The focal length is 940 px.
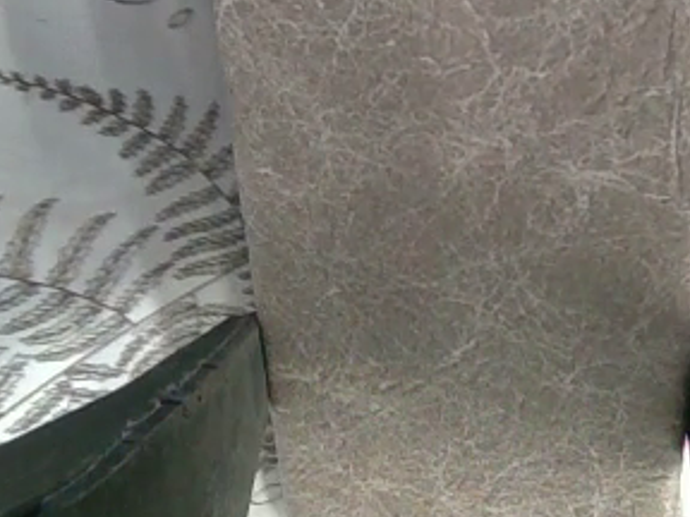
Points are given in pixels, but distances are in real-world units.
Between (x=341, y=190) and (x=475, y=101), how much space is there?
23mm

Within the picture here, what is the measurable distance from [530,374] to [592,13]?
53 millimetres

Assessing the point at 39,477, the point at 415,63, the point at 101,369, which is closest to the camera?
the point at 39,477

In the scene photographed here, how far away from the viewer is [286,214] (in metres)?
0.132

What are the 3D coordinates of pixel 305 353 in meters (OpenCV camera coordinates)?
(-0.005, 0.014, 0.143)

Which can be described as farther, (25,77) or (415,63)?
(25,77)

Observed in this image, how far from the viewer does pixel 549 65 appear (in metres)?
0.112

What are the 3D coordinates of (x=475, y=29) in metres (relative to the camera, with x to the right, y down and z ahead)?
(0.016, -0.028, 0.112)

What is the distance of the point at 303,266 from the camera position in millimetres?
135

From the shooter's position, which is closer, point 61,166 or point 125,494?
point 125,494

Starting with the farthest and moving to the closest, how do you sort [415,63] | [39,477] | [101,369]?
[101,369], [415,63], [39,477]

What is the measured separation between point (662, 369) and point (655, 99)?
1.59 inches

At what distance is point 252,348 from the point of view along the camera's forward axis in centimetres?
14.0

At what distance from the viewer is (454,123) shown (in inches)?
4.67

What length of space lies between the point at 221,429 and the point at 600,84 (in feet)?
0.213

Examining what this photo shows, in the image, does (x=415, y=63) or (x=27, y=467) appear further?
(x=415, y=63)

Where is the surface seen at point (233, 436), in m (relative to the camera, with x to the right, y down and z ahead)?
(-0.015, 0.024, 0.131)

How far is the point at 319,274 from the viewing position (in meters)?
0.135

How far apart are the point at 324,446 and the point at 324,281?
0.031 meters

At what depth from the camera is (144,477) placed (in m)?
0.099

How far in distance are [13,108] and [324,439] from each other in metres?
0.068

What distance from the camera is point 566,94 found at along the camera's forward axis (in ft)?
0.372

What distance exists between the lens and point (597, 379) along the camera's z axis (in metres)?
0.132
